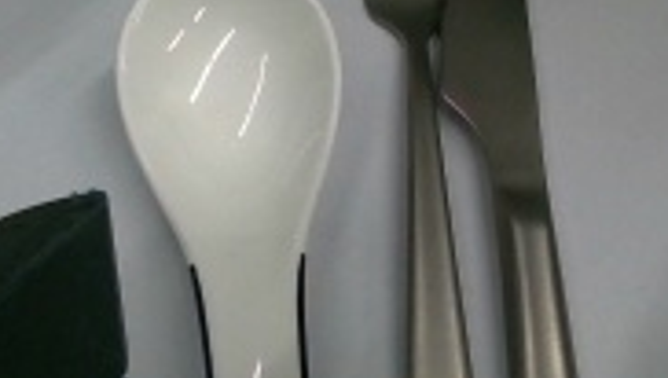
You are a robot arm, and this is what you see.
The direct distance between the spot at pixel (x=603, y=89) and the spoon at (x=233, y=119) works out to 0.082 m.
The direct distance between the spot at pixel (x=596, y=306) and the spot at pixel (x=310, y=251) works out to 0.053 m.
The direct distance between the spot at pixel (x=354, y=67) and the spot at pixel (x=126, y=86) works out to 0.049 m.
The direct distance between the spot at pixel (x=420, y=200) and the spot at pixel (x=45, y=273) works out to 0.085 m.
Depth comparison of the spot at pixel (x=603, y=89) and the spot at pixel (x=596, y=306): the farther is the spot at pixel (x=603, y=89).
Depth-wise, of the spot at pixel (x=354, y=67) and the spoon at (x=233, y=119), the nearer is the spoon at (x=233, y=119).
The depth of the spot at pixel (x=420, y=200) is 0.149 m.
The depth of the spot at pixel (x=310, y=251) is 0.149 m.
